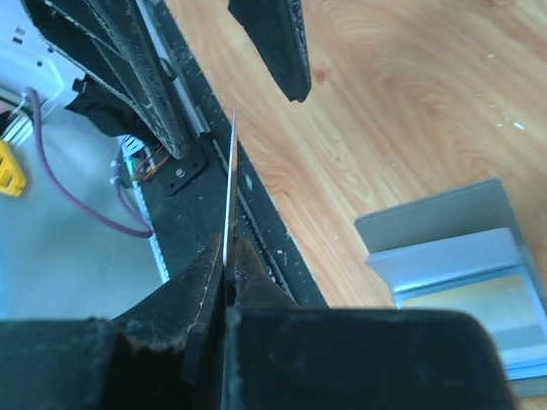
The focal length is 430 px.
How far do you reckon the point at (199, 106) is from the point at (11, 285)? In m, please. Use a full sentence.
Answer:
distance from the point at (199, 106) to the point at (11, 285) is roughly 0.434 m
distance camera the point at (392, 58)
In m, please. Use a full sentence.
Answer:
The point at (392, 58) appears at a camera distance of 0.422 m.
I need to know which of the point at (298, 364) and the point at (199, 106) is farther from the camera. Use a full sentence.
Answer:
Comparing the point at (199, 106) and the point at (298, 364), the more distant object is the point at (199, 106).
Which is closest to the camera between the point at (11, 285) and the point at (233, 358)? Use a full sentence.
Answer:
The point at (11, 285) and the point at (233, 358) differ in depth, and the closer of them is the point at (233, 358).
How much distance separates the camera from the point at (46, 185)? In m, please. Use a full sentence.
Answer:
Seen from the camera, the point at (46, 185) lies at a depth of 0.696 m.
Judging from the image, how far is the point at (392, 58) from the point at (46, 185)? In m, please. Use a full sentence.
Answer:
The 3D distance between the point at (392, 58) and the point at (46, 185) comes to 0.579 m.
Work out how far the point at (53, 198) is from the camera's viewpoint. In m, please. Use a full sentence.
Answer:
The point at (53, 198) appears at a camera distance of 0.673 m.
